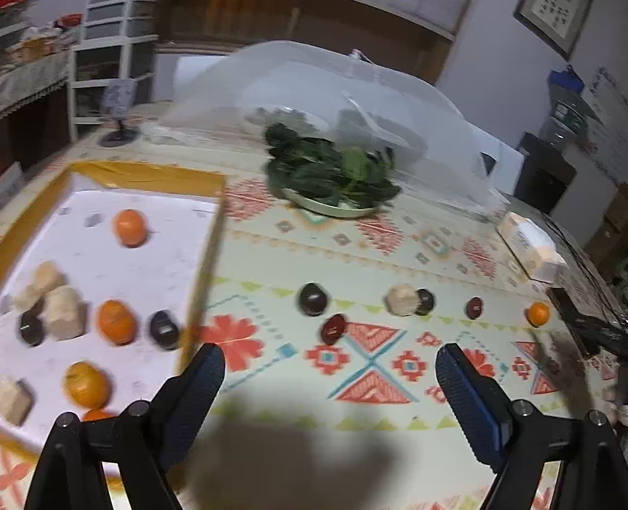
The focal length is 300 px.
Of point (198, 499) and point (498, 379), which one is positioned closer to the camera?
point (198, 499)

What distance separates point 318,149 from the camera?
0.378 meters

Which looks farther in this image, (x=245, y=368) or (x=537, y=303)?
(x=537, y=303)

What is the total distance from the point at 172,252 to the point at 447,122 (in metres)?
0.545

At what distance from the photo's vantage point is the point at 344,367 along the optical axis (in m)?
0.234

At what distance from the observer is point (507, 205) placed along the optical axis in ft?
2.266

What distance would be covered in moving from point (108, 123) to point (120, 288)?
475mm

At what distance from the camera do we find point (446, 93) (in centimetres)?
127.3

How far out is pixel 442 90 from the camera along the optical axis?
49.81 inches

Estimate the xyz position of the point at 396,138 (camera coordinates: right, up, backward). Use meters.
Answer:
(0.167, 0.241, -0.554)

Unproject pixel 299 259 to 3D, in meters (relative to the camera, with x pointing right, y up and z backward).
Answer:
(-0.015, -0.005, -0.317)

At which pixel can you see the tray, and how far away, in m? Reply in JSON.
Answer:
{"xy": [200, 271], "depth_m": 0.215}

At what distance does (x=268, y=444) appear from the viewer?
6.76 inches

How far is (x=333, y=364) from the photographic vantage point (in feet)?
0.768

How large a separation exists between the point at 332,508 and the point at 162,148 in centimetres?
52.2

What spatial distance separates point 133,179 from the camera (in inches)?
12.17

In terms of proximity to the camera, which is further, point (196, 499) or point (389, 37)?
point (389, 37)

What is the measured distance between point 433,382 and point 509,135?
177.8 centimetres
